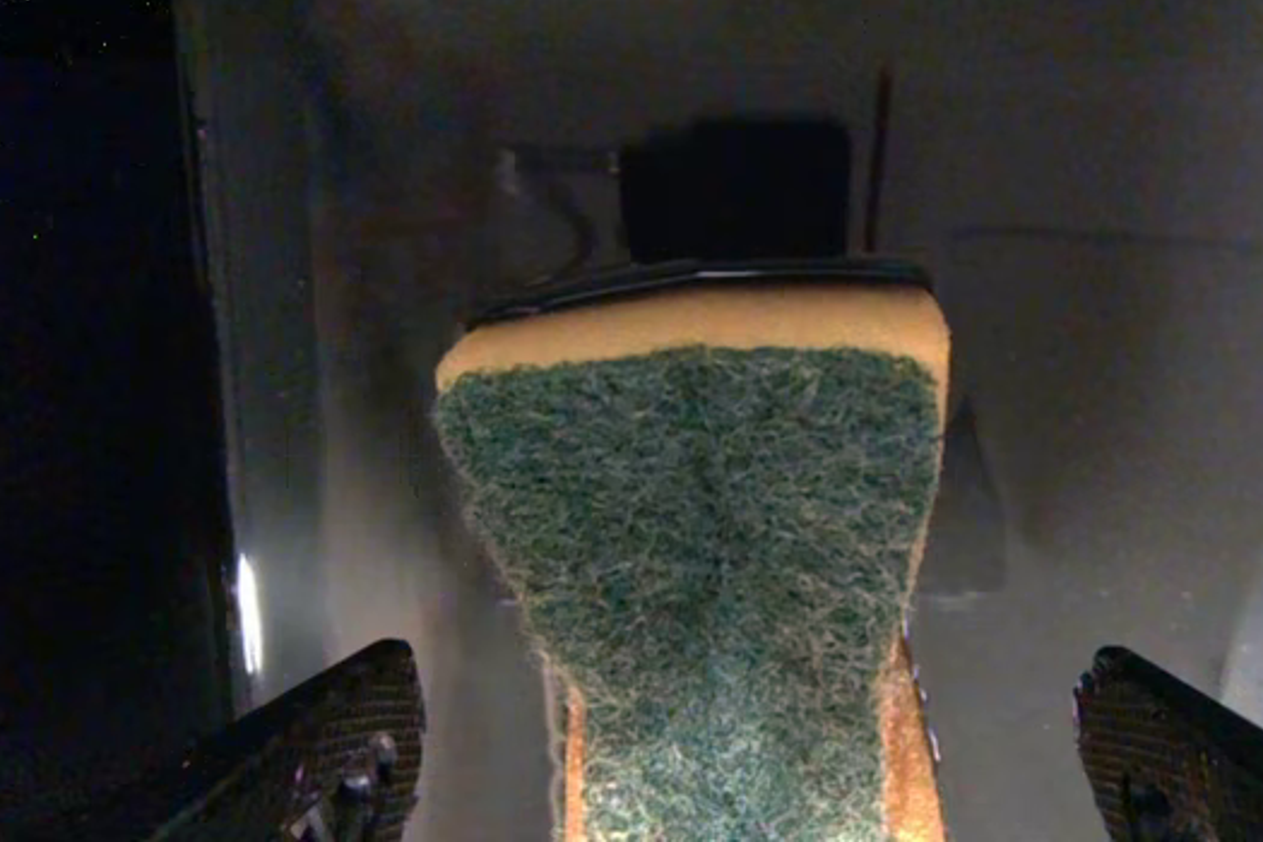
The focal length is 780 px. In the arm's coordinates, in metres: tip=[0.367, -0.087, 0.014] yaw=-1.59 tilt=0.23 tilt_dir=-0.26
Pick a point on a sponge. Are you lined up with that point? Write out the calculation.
Sponge: pixel (689, 431)
Where the gripper would land: (741, 685)
Offset right in the picture ≈ -0.006 m
Offset up in the picture ≈ 0.035 m
Picture right, in the arm's axes = (cos(yaw), sin(yaw)) = (cos(-1.59), sin(-1.59)) = (-0.019, -1.000)
Picture up, in the arm's axes = (-sin(yaw), cos(yaw)) = (1.000, -0.019)
Move = offset right * picture right + offset up * picture up = -0.006 * (-0.019, -1.000) + 0.035 * (1.000, -0.019) = (0.035, 0.005) m
Goal = tip + move = (0.367, -0.087) + (0.035, 0.005) = (0.402, -0.082) m
Distance to move = sqrt(0.035^2 + 0.005^2) = 0.035 m
Lined up (within 0.02 m)? 0.035 >= 0.02, so no
